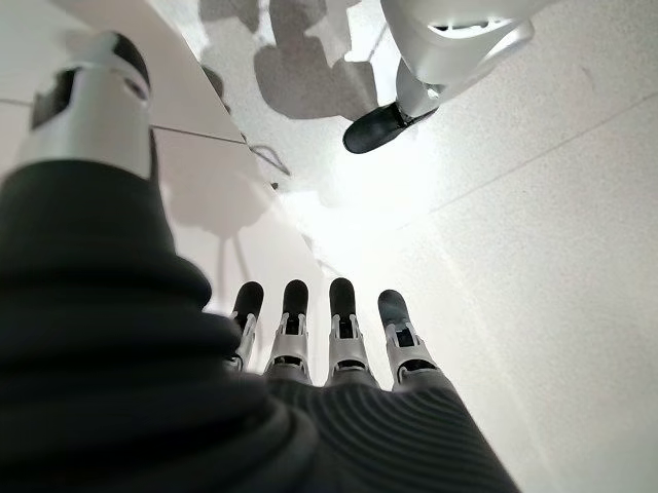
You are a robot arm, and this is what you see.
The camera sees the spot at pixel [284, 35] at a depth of 62 centimetres.
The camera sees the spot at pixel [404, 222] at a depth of 67 centimetres.
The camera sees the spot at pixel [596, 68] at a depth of 62 centimetres.
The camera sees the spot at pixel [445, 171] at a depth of 65 centimetres.
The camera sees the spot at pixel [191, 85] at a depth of 43 centimetres.
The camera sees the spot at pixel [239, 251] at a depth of 30 centimetres.
